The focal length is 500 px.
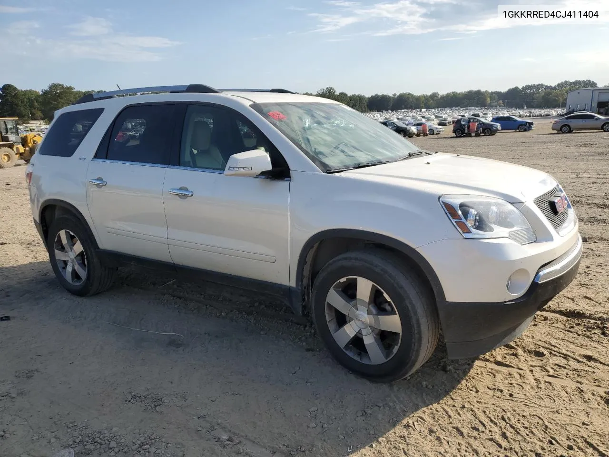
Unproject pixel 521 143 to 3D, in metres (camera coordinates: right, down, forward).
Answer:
(11.26, -4.44, 25.77)

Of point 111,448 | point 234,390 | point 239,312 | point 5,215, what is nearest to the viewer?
point 111,448

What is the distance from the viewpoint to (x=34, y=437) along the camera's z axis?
9.62ft

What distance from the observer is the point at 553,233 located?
3082 millimetres

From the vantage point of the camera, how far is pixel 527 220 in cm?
302

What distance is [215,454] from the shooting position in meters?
2.72

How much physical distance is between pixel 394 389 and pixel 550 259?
127 cm

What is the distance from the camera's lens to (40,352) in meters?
4.00

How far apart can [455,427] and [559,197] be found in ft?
5.86

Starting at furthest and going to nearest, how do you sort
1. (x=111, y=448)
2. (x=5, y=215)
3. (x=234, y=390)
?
(x=5, y=215) > (x=234, y=390) > (x=111, y=448)

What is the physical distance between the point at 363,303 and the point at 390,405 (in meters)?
0.65

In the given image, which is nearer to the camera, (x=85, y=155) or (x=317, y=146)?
(x=317, y=146)

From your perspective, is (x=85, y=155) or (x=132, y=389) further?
(x=85, y=155)

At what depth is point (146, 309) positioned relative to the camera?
480 cm

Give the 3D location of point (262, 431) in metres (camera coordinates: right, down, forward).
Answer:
(-0.25, 1.19, 2.91)

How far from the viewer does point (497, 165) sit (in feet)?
12.8

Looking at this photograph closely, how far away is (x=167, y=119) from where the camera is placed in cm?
429

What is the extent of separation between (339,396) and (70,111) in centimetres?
402

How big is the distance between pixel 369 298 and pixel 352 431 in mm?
806

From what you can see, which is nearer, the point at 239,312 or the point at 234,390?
the point at 234,390

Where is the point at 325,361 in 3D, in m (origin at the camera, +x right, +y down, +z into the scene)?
(0.16, 0.98, 3.66)

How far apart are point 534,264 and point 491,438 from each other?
1.01 metres

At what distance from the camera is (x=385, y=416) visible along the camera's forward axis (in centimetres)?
300
